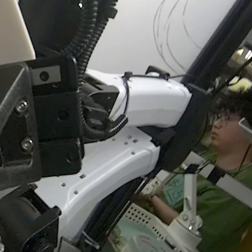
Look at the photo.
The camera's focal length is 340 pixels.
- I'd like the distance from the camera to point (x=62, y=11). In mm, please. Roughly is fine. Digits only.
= 258
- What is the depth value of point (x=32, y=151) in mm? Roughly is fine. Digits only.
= 195
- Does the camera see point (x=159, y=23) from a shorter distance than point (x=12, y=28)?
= No.
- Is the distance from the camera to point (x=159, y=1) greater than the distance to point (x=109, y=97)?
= Yes.
